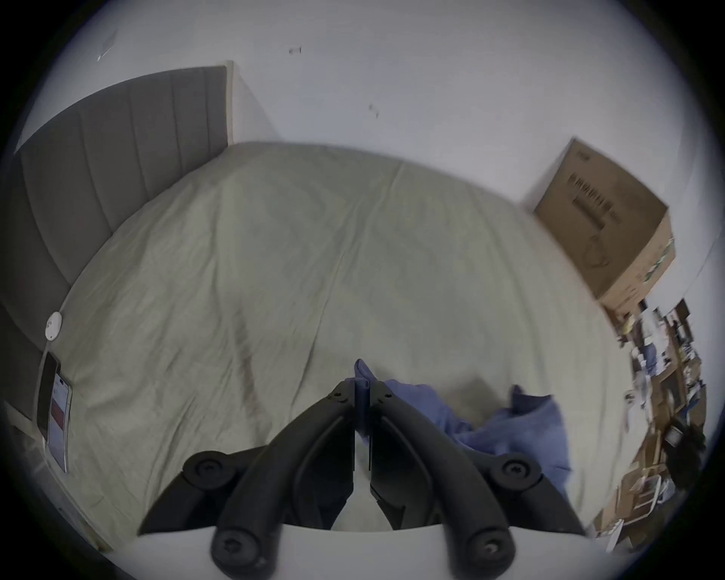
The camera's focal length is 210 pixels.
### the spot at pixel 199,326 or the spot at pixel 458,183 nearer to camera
spot at pixel 199,326

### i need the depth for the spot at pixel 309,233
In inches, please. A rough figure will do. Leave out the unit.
13

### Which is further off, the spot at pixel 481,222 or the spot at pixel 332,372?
spot at pixel 481,222

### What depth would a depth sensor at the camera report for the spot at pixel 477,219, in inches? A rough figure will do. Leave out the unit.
20

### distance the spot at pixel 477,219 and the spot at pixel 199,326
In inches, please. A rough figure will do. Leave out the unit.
25

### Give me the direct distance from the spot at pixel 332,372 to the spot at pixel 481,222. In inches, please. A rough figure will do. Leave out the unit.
21

